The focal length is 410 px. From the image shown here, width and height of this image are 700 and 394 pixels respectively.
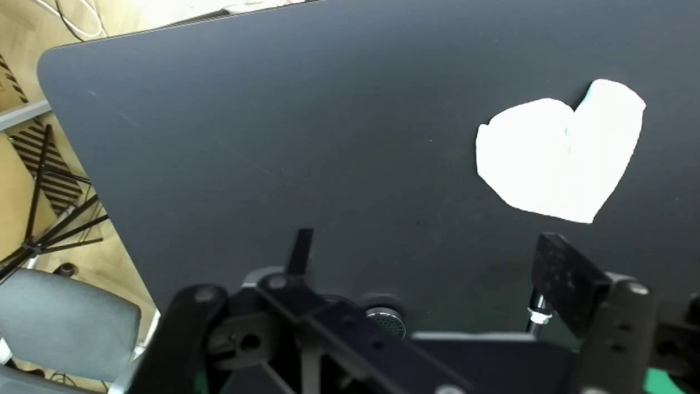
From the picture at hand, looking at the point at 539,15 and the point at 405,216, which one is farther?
the point at 405,216

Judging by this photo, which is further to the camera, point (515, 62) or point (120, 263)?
point (120, 263)

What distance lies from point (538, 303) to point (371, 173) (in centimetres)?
30.6

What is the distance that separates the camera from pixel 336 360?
8.6 centimetres

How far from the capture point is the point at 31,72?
1.700 m

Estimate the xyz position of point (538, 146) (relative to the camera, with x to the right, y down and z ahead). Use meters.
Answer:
(0.278, -0.074, 0.606)

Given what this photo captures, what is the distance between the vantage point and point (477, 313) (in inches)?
30.92

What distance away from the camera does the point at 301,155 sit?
0.649 m

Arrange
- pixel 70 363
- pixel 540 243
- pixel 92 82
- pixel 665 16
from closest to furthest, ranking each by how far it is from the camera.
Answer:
pixel 540 243
pixel 665 16
pixel 92 82
pixel 70 363

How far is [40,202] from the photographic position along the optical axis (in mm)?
1787

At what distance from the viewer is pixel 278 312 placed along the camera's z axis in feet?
0.341

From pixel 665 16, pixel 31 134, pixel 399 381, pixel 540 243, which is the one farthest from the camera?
pixel 31 134

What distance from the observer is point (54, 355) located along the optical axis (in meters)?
1.379

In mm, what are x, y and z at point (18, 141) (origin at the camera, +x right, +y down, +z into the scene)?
(-1403, -233, 1741)

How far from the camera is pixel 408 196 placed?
26.42 inches

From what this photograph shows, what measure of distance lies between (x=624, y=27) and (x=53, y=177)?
6.991 feet

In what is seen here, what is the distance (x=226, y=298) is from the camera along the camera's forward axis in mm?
109

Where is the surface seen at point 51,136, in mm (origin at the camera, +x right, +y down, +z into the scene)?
(-1274, -259, 1755)

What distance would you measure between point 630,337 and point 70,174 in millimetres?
2186

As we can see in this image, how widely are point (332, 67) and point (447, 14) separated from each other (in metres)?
0.166

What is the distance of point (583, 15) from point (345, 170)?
38.1 centimetres

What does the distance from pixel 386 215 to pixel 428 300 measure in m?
0.208

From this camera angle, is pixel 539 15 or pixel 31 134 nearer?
pixel 539 15
